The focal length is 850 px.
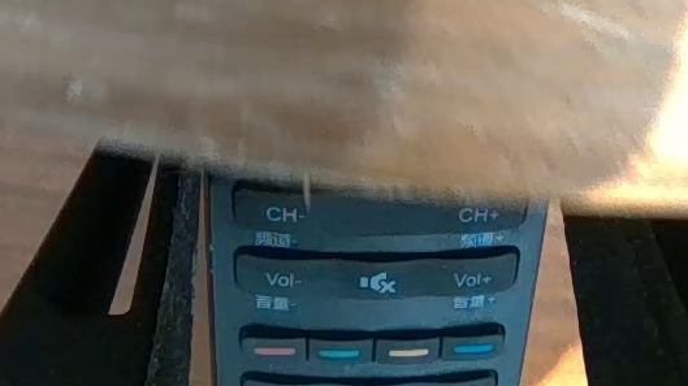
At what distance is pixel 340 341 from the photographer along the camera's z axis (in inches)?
5.13

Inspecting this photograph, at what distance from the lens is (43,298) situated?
89mm

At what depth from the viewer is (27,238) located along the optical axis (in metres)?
0.173

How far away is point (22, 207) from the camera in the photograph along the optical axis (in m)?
0.169

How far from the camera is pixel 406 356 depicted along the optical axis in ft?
0.429

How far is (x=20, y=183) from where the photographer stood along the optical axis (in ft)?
0.546

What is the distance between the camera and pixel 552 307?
0.185m

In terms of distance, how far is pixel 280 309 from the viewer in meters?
0.129

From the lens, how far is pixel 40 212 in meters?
0.170
